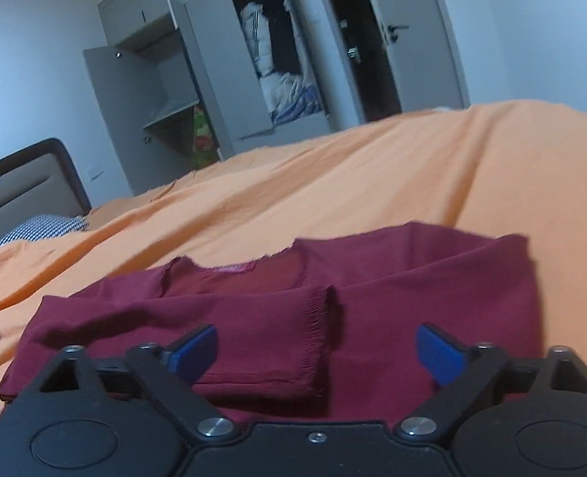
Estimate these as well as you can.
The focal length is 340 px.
(1) Check: the orange bedspread near (x=522, y=184) nearer than 0.1m to camera? Format: JSON
Solution: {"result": false}
(2) closer to camera: the point at (x=60, y=54) or the point at (x=117, y=31)? Format: JSON
Solution: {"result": "point at (x=60, y=54)"}
(3) Distance from the orange bedspread near (x=522, y=184) to the point at (x=236, y=120)? Give it in metres. A rough figure will do. Format: JSON
Solution: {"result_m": 2.7}
(4) How far is the point at (x=236, y=120) from where the picture was taken? Give it in metres. A rough figure will do. Format: JSON
Solution: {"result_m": 2.7}
(5) Length of the straight line joining the point at (x=117, y=31) and the point at (x=221, y=130)? Give it in metres. A rough figure will do. Format: JSON
Solution: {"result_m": 1.5}
(6) Work out how far the point at (x=123, y=144) is from the camera's viewpoint. Give it in metres. A rough figure will do. Format: JSON
Solution: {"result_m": 2.7}
(7) depth of the point at (x=328, y=72)
Give it in metres. A rough figure will do. Format: JSON
Solution: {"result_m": 2.5}
(8) Is the point at (x=557, y=226) at a shallower depth than the point at (x=221, y=130)? Format: JSON
Solution: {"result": true}
